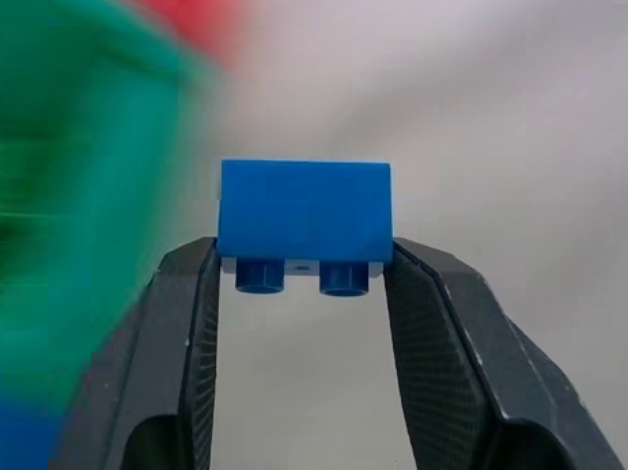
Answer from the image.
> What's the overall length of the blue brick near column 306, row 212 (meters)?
Maybe 0.030 meters.
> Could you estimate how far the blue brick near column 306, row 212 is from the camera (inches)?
Around 3.7 inches.
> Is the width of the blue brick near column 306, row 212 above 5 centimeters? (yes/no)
no
